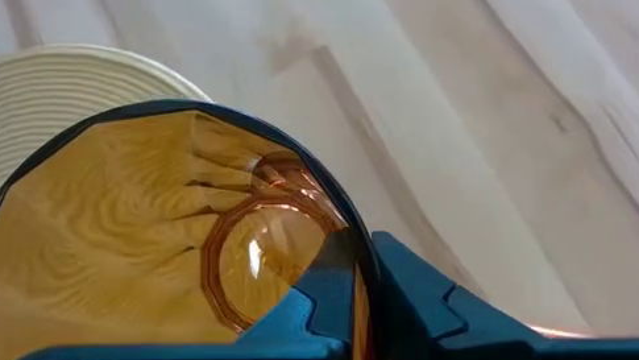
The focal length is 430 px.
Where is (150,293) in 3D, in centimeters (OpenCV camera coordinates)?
(-5.3, 3.5, 13.5)

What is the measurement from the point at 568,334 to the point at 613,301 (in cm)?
2.8

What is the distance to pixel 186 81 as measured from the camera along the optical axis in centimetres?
28.2

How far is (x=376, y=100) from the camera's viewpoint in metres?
0.26

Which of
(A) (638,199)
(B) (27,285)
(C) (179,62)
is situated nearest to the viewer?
(B) (27,285)

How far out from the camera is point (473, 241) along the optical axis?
0.23 meters

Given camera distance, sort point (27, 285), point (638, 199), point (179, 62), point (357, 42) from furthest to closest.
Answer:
point (179, 62)
point (357, 42)
point (638, 199)
point (27, 285)

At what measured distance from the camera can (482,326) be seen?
6.2cm

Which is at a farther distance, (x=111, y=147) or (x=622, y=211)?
(x=622, y=211)

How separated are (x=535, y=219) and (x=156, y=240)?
19.1 centimetres

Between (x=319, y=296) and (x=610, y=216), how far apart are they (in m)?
0.21

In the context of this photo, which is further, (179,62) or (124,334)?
(179,62)

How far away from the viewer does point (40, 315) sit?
12.4cm

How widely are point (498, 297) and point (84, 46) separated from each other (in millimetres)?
311

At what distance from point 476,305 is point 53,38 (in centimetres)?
34.7

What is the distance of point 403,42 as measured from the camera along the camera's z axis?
25.7cm

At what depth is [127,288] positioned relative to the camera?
133 mm

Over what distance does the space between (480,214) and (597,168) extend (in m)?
0.07

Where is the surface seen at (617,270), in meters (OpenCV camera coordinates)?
(0.154, 0.047, 0.216)

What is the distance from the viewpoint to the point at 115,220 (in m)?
0.13

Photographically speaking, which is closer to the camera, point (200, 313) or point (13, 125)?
point (200, 313)

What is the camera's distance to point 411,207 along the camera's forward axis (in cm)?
24.2

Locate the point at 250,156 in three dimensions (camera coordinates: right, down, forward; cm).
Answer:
(-2.1, -0.7, 13.0)
